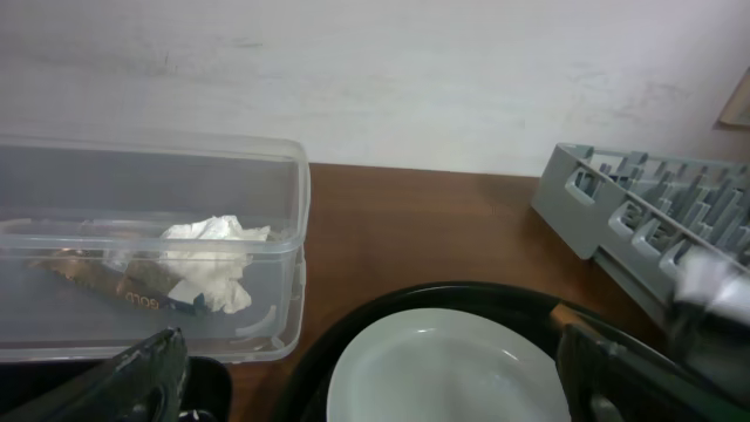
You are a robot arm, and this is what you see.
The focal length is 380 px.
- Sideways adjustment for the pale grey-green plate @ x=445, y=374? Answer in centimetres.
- 5.5 centimetres to the right
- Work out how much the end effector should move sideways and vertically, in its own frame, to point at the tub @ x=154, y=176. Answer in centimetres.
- 22.9 centimetres to the left; 6.7 centimetres down
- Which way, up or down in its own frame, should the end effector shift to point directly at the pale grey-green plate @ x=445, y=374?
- down
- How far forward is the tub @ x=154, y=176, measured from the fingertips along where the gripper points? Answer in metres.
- around 0.296 metres
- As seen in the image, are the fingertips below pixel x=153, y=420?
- no
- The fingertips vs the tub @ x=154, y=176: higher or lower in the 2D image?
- lower
